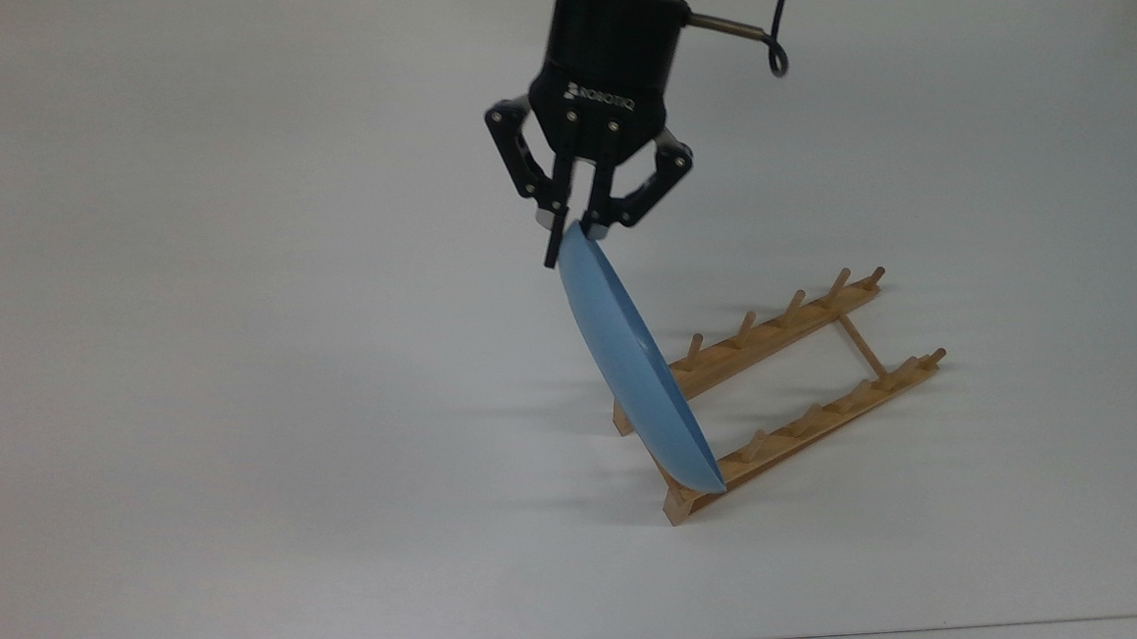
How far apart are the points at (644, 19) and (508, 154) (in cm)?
11.6
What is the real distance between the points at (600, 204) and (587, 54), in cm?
9.4
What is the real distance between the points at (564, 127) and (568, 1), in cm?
7.1
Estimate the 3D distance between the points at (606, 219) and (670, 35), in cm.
11.7
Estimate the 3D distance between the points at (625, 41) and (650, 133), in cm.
6.2
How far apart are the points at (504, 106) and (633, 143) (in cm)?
8.0
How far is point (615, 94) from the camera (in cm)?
50.4
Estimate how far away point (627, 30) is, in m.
0.467
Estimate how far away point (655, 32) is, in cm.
47.2
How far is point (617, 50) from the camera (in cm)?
47.0
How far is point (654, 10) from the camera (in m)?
0.466
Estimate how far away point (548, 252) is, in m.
0.544
